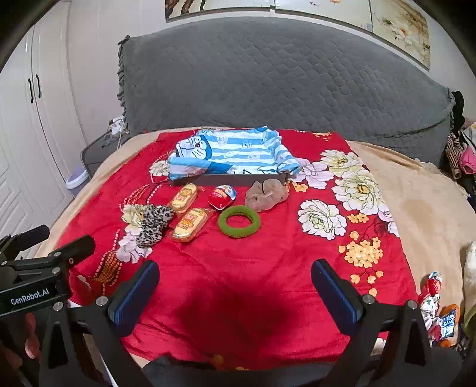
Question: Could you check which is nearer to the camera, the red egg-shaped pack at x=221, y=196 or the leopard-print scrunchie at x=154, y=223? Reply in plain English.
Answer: Out of the red egg-shaped pack at x=221, y=196 and the leopard-print scrunchie at x=154, y=223, closest to the camera is the leopard-print scrunchie.

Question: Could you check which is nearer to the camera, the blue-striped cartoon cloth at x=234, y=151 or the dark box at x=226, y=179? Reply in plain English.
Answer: Out of the blue-striped cartoon cloth at x=234, y=151 and the dark box at x=226, y=179, closest to the camera is the dark box.

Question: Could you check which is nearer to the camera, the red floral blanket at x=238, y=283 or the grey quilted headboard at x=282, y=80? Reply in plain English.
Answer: Out of the red floral blanket at x=238, y=283 and the grey quilted headboard at x=282, y=80, closest to the camera is the red floral blanket.

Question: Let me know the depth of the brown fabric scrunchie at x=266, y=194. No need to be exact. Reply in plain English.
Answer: The estimated depth of the brown fabric scrunchie at x=266, y=194 from the camera is 37 cm.

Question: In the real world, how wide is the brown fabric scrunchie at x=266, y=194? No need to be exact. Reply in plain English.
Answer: The real width of the brown fabric scrunchie at x=266, y=194 is roughly 6 cm.

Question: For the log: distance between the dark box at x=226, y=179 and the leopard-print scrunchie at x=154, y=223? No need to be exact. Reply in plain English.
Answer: The segment joining the dark box at x=226, y=179 and the leopard-print scrunchie at x=154, y=223 has a length of 21 cm.

